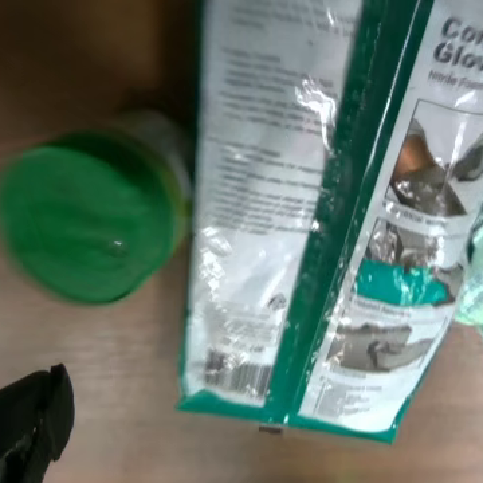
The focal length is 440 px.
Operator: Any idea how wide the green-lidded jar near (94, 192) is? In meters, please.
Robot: Just about 0.077 m.
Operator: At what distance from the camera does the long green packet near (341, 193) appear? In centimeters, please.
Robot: I'd say 17.6 cm.
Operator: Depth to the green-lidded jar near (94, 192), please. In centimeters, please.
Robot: It's roughly 15.9 cm from the lens.
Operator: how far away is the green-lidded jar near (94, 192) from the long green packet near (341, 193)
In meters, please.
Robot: Roughly 0.094 m.
